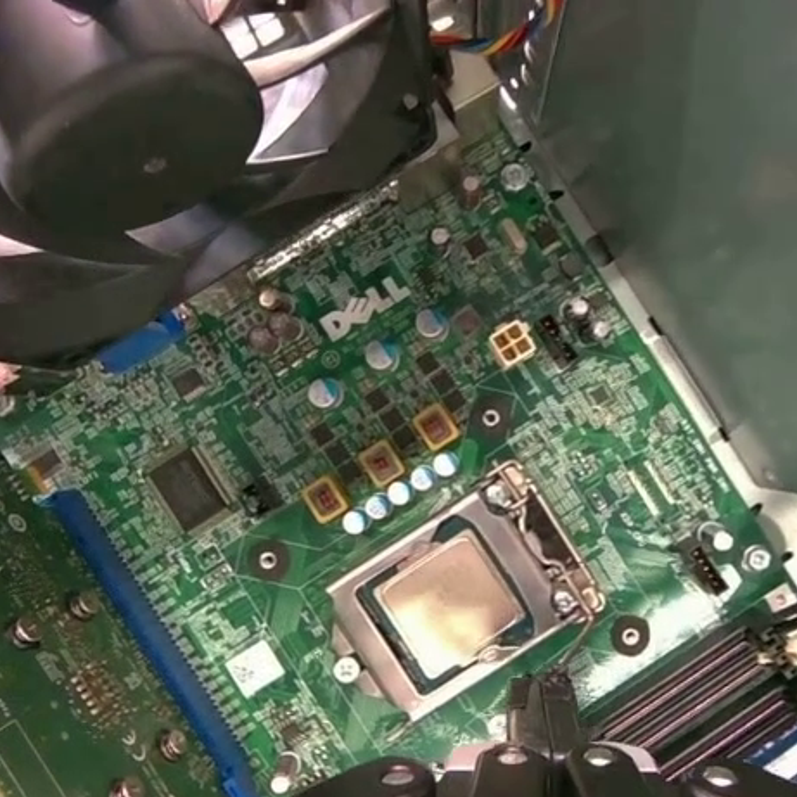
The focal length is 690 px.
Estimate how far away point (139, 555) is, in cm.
19.3
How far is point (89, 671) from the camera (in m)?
0.16
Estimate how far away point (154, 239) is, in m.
0.14
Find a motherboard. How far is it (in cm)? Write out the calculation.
Location: (408, 476)
Opposite edges: (142, 651), (655, 356)
Size in the image = √((655 - 142)² + (651 - 356)²) = 592 px
Actual size ≈ 16.5 cm
Distance = focal length · actual size / size in the image = 690 · 16.5 / 592 = 19.2 cm
